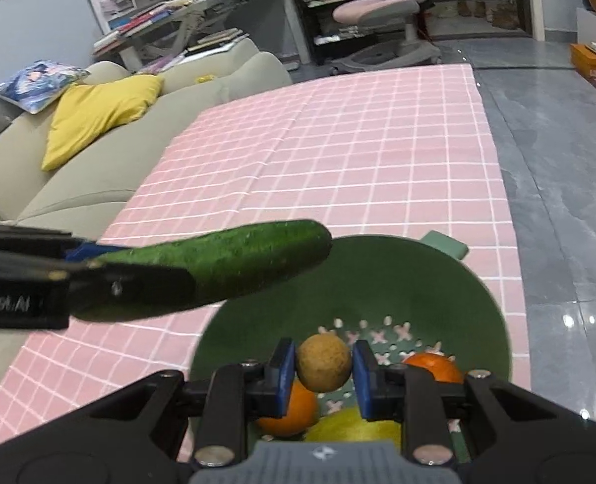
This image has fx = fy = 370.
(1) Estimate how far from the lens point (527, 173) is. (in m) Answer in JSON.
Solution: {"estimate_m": 0.985}
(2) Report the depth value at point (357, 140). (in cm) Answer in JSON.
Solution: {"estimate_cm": 54.9}
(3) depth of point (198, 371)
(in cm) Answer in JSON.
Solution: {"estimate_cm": 22.4}
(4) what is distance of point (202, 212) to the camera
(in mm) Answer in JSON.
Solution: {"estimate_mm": 531}
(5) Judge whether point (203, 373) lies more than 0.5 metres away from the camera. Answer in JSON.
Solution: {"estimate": false}
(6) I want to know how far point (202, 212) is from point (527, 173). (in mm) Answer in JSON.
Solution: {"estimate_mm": 978}
